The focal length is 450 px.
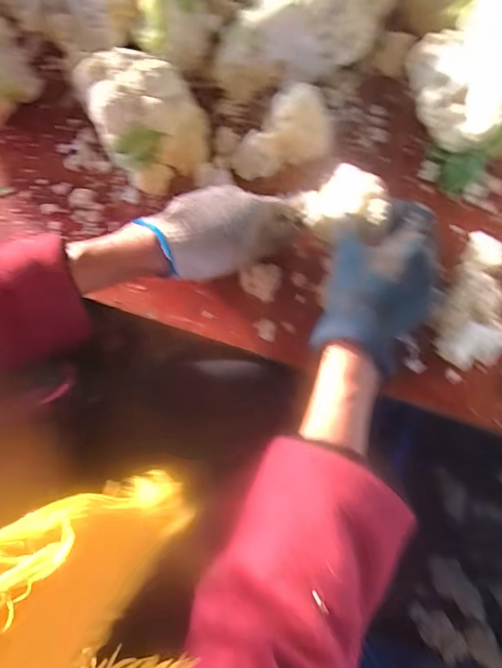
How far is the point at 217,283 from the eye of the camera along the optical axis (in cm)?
42.8

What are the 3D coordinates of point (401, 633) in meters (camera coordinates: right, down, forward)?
(0.216, 0.430, 0.641)

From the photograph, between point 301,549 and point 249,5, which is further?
point 249,5

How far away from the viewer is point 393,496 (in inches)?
11.94

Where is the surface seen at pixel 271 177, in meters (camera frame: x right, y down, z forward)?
(0.021, -0.162, 0.462)

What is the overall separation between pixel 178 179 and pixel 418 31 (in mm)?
304

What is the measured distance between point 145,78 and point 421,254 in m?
0.301

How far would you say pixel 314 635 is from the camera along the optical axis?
0.261 meters

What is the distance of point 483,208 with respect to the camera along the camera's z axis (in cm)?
45.7

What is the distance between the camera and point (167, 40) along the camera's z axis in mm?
448

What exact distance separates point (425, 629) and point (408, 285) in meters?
0.552

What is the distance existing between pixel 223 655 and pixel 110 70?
495 millimetres

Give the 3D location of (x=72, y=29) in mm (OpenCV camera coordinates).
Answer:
(-194, -332, 486)

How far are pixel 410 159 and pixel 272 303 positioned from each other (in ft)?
0.723

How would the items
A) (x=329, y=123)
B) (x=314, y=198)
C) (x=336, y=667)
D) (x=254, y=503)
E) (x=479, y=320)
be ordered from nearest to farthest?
(x=336, y=667)
(x=254, y=503)
(x=479, y=320)
(x=314, y=198)
(x=329, y=123)

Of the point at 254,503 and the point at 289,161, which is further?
the point at 289,161

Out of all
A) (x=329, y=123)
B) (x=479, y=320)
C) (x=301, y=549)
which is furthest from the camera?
(x=329, y=123)

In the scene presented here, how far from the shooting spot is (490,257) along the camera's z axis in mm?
416

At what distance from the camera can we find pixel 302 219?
1.335 ft

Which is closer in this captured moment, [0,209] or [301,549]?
[301,549]

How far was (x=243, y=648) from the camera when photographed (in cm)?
26.6

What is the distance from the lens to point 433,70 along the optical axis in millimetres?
436

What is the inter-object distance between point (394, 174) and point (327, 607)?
0.408 metres
